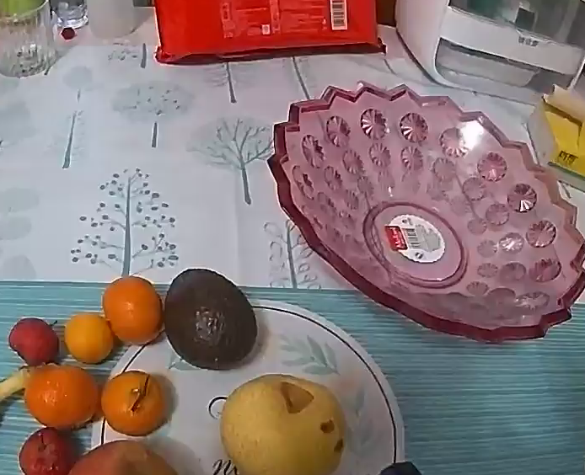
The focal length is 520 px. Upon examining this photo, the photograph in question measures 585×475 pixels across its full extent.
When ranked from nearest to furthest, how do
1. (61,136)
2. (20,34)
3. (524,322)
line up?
(524,322) < (61,136) < (20,34)

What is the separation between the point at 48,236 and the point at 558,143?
1.780ft

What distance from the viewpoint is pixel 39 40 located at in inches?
20.85

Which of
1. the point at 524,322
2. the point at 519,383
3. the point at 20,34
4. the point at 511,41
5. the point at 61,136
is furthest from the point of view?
the point at 511,41

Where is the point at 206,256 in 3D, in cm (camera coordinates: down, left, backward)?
(1.5, 6.7, -39.8)

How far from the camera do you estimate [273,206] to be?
17.59 inches

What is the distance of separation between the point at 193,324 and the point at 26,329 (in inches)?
4.29

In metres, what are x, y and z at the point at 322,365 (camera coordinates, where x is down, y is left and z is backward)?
(0.087, -0.022, -0.353)

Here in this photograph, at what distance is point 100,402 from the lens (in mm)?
281

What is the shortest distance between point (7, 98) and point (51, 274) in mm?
275

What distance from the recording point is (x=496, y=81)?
0.658 meters

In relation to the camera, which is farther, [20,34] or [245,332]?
[20,34]

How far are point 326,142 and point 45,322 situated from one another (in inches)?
10.88

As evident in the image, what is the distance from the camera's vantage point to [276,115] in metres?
0.540

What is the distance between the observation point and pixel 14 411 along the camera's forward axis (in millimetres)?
286

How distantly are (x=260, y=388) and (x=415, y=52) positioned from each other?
538 mm

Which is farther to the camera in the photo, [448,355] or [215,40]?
[215,40]

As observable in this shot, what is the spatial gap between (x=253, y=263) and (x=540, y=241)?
254 mm

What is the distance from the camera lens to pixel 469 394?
1.179 ft

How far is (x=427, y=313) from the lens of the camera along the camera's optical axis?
1.022 feet

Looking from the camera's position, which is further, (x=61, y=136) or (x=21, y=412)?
(x=61, y=136)

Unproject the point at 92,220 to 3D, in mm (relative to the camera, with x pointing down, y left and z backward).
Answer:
(-17, 163, -403)

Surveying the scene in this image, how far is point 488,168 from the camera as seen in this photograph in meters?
0.479
